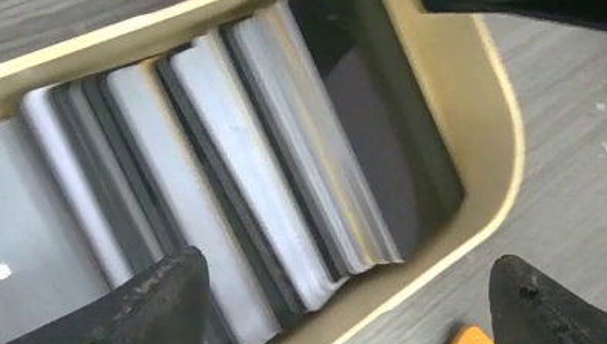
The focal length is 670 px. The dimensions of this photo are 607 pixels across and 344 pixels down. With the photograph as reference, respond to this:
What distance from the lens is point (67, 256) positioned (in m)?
0.181

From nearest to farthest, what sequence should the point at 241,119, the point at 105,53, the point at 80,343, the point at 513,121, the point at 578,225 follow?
the point at 80,343 → the point at 105,53 → the point at 241,119 → the point at 513,121 → the point at 578,225

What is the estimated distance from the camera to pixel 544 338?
0.336 ft

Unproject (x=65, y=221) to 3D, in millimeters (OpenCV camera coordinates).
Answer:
(-62, 13, 181)

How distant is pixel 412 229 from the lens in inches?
8.27

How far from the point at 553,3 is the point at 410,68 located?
5.6 centimetres

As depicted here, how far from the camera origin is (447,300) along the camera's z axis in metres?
0.256

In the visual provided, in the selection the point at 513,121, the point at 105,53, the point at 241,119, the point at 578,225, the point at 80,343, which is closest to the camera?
the point at 80,343

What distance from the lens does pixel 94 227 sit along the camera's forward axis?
0.178 meters

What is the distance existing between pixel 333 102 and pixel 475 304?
11.2 cm

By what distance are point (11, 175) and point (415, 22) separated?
5.46 inches

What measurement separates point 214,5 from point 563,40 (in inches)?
7.62

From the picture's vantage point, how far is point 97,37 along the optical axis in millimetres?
160

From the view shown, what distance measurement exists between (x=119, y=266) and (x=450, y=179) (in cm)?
11.2

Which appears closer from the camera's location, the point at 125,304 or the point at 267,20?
the point at 125,304

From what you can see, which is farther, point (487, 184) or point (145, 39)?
point (487, 184)

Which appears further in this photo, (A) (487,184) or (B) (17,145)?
(A) (487,184)

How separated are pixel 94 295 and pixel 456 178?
0.123 metres

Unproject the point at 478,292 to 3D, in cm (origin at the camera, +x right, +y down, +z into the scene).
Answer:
(7.1, 4.9, 26.4)

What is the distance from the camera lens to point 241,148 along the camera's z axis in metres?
0.193

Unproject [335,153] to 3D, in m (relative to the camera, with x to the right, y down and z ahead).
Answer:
(0.010, -0.006, 0.203)

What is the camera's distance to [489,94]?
22.6cm

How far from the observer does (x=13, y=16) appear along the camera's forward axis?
7.63 inches
